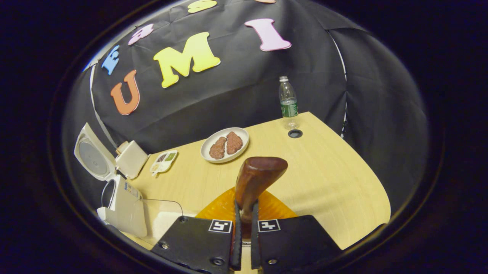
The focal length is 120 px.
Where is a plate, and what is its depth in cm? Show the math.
Location: (241, 132)
Endpoints: (202, 156), (248, 134)
Size in the image = sqrt((248 - 202)**2 + (156 - 134)**2) = 51 px
Physical size ~ 19.8 cm
Depth = focal length * physical size / size in the image = 120 * 19.8 / 51 = 46.6 cm
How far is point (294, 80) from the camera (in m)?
0.536
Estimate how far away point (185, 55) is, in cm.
43.9
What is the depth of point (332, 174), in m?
0.229
